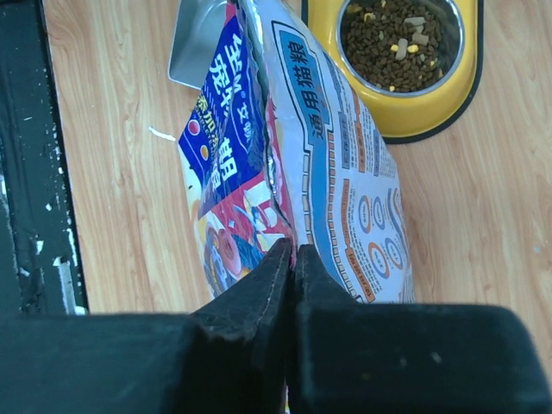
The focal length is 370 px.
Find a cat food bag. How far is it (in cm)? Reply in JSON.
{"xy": [290, 164], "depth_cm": 15.8}
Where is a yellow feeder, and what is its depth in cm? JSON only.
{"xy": [414, 114], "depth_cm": 40.2}
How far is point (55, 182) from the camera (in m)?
0.414
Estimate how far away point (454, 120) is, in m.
0.434
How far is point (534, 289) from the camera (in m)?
0.423
